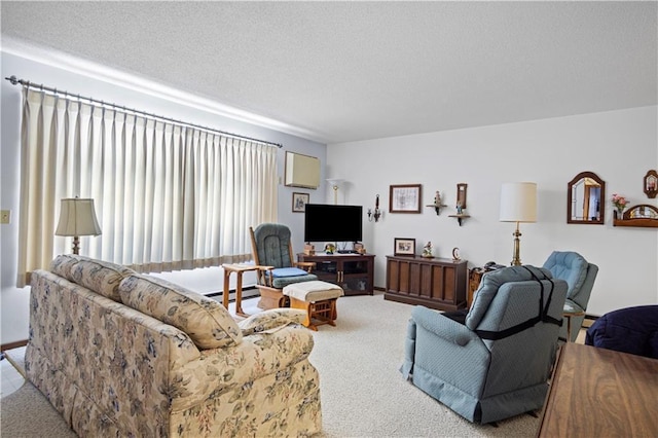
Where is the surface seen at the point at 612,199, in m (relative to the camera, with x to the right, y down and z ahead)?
(3.27, -0.22, 4.13)

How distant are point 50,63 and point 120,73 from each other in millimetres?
564

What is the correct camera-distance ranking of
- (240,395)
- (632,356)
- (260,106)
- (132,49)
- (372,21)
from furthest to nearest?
(260,106) > (132,49) > (372,21) > (240,395) > (632,356)

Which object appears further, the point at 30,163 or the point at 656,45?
the point at 30,163

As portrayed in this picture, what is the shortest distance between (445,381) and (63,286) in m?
2.47

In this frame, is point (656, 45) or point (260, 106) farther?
point (260, 106)

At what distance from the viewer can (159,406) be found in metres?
1.36

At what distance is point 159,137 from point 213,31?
198 cm

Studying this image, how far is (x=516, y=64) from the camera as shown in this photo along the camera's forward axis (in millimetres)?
2934

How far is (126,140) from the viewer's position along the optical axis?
385 cm

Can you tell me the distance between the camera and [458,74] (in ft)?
10.5

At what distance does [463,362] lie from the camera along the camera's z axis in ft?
7.30

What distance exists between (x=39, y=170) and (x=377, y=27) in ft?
10.3

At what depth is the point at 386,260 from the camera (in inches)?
235

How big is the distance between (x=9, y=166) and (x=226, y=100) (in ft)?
6.88

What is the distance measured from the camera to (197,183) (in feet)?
14.8

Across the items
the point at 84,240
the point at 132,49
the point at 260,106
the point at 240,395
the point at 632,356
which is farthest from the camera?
the point at 260,106

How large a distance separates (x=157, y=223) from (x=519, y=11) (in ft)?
12.7

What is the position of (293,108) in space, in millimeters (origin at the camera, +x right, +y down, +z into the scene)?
(-433, -1350, 4375)

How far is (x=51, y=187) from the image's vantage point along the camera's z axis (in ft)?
10.7

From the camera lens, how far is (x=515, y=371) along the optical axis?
221cm

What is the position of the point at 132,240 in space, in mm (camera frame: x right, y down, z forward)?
(-2116, 227, 3852)
